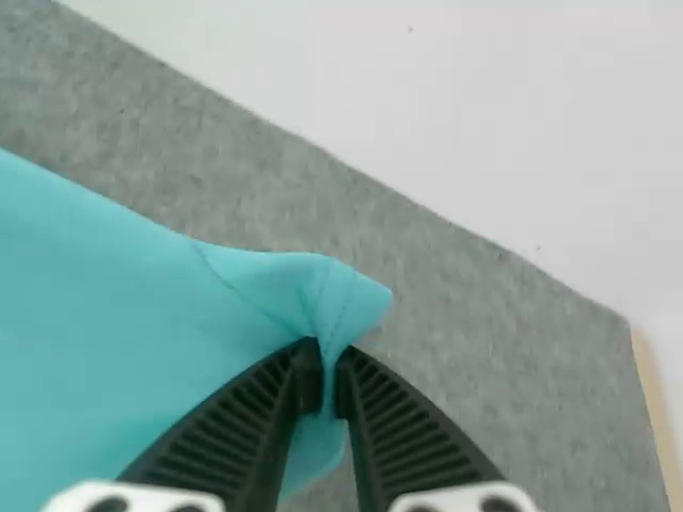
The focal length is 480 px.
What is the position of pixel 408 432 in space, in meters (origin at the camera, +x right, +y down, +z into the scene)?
(0.011, 0.033, 0.092)

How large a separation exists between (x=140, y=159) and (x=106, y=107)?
0.142ft

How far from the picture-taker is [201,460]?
83mm

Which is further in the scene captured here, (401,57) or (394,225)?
(394,225)

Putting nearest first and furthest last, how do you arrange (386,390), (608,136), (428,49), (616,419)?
1. (386,390)
2. (428,49)
3. (608,136)
4. (616,419)

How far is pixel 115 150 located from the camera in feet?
1.007

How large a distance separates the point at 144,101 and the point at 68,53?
55 mm

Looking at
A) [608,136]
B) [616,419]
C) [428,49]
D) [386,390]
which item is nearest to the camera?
[386,390]

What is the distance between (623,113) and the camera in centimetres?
37.2

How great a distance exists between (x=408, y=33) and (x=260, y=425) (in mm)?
318

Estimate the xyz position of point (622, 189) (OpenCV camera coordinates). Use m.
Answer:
(0.240, -0.060, 0.428)

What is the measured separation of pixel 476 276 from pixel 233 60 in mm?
270

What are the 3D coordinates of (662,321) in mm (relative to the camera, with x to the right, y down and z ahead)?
(328, 69, 511)

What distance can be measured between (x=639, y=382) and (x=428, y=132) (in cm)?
33.0

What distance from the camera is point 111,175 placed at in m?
0.298

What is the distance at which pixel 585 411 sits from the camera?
16.60 inches

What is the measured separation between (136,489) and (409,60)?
0.345 m

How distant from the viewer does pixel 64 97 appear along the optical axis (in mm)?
306

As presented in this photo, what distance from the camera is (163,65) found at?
358 millimetres

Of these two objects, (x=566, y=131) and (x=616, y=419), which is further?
(x=616, y=419)

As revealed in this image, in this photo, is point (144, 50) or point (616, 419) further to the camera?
point (616, 419)

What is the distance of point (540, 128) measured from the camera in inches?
15.40

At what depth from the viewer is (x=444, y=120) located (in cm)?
39.3
